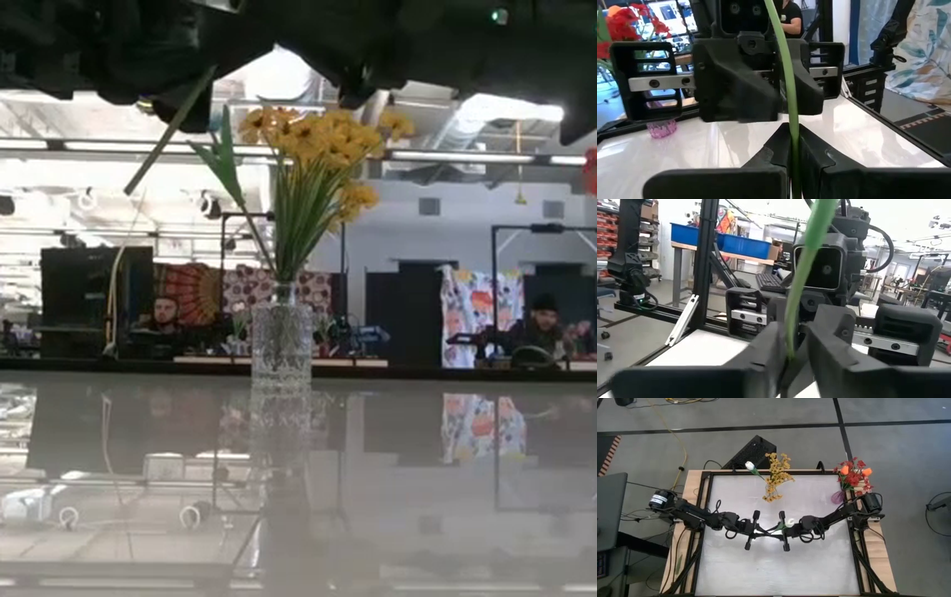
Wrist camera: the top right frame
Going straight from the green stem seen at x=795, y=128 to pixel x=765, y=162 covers 31 mm.
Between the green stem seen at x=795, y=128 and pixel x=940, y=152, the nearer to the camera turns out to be the green stem seen at x=795, y=128.
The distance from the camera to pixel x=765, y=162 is 62 mm.
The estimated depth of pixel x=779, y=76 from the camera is 140 mm.
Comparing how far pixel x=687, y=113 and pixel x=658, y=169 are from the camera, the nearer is pixel x=658, y=169.
